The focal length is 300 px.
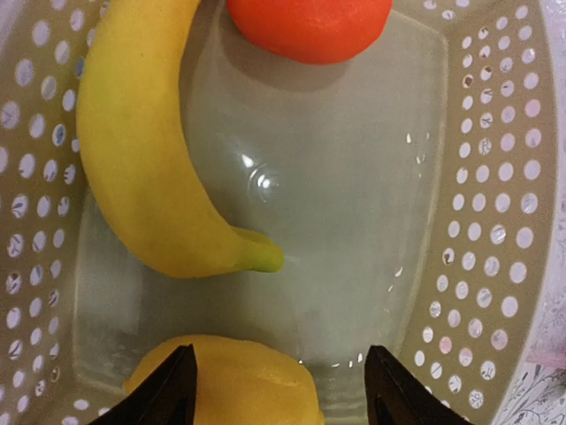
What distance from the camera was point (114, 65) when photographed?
0.073m

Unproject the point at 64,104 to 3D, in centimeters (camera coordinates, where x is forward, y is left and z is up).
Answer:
(9.5, 8.7, 4.2)

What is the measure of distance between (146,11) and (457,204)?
0.544 ft

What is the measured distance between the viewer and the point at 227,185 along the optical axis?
144mm

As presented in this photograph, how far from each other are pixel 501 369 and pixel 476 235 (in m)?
0.065

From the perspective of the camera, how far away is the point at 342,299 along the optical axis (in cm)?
15.5

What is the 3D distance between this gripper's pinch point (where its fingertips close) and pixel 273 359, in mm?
25

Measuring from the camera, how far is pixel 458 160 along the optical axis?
148mm

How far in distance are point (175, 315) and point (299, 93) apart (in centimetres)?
13.1

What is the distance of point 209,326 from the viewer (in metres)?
0.144

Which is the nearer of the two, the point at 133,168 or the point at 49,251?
the point at 133,168

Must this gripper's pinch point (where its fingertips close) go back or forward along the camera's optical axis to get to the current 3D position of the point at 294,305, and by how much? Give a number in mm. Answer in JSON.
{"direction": "forward", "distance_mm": 57}

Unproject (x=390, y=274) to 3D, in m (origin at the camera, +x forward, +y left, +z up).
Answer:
(0.160, -0.062, -0.037)

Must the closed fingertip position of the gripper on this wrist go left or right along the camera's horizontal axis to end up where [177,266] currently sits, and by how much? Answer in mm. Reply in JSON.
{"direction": "left", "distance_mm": 34}

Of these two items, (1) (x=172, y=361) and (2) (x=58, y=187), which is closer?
(1) (x=172, y=361)

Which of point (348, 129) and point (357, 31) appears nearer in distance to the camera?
point (357, 31)

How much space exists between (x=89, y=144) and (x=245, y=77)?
0.093 m

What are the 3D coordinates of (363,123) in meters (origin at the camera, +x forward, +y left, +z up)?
(0.155, -0.045, 0.046)

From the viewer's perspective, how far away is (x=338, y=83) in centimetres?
15.3

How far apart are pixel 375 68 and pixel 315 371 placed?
17.7cm

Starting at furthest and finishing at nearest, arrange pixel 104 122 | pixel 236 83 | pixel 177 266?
1. pixel 236 83
2. pixel 177 266
3. pixel 104 122

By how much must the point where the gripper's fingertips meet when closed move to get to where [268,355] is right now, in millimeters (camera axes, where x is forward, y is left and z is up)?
(23, 5, -10)

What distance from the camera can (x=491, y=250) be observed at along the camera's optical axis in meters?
0.116

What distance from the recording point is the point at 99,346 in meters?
0.134

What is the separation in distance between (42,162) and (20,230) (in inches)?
1.08

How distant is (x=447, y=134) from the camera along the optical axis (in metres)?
0.161

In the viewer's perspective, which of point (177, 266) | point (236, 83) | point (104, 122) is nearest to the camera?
point (104, 122)
